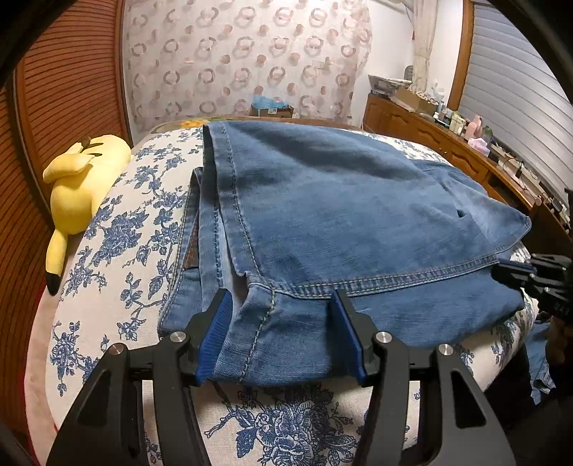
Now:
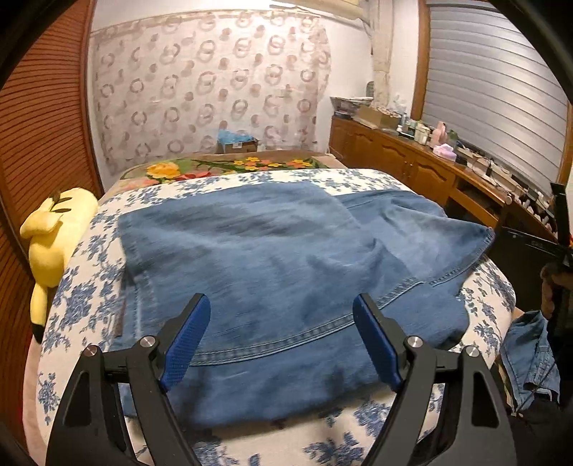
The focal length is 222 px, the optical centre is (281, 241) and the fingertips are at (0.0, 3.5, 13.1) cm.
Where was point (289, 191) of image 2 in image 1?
[371, 140]
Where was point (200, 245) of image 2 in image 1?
[303, 171]
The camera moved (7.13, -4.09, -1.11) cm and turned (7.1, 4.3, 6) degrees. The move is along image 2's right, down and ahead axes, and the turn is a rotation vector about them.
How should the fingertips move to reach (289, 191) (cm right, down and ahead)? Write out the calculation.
Same point in image 1: (371, 140)
Lens distortion: too large to triangulate
Estimated depth ≈ 27.4 cm
Right of the camera = (x - centre x) · depth / focal length = (289 - 281) · 27.4 / 222 = 1.0 cm
Down from the camera = (y - centre y) · depth / focal length = (191 - 241) · 27.4 / 222 = -6.2 cm
Offset = (right, down, depth) - fingertips = (1.0, -6.2, 27.4) - (0.0, 3.5, 13.1) = (1.0, -9.7, 14.3) cm
Is that point where the fingertips would close? no
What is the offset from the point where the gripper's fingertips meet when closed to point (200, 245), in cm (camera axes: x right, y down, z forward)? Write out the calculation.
Same point in image 1: (303, 171)
Lens distortion: small
With the camera's turn undone = (303, 171) rotated by (-7.1, -4.3, -6) degrees = (280, 199)
Shift in x = 280 - 200 = 80 px
Pixels from centre = 280 - 281 = -1 px
Depth = (focal length · move right - pixels from centre · move ahead) / shift = (222 · 7.13 - (-1) · (-1.11)) / 80 = (1582.86 - 1.11) / 80 = 1581.75 / 80 = 19.8 cm
Right of the camera ≈ -7.6 cm
Down from the camera ≈ 0.4 cm
Offset = (right, down, depth) - fingertips = (-7.6, 0.4, 19.8) - (0.0, 3.5, 13.1) = (-7.6, -3.1, 6.7) cm
Is that point where the fingertips would close? no
